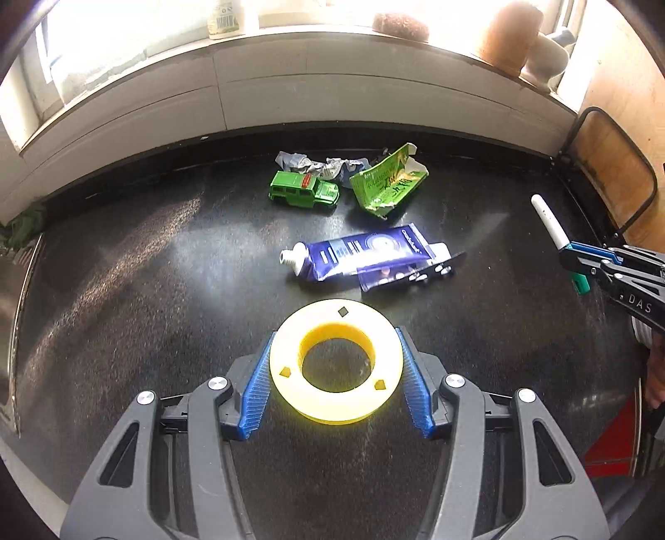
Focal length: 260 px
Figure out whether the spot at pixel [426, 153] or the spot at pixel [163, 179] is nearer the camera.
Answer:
spot at pixel [163, 179]
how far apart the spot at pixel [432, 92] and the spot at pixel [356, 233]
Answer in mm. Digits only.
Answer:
241
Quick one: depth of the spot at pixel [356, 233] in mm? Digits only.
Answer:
270
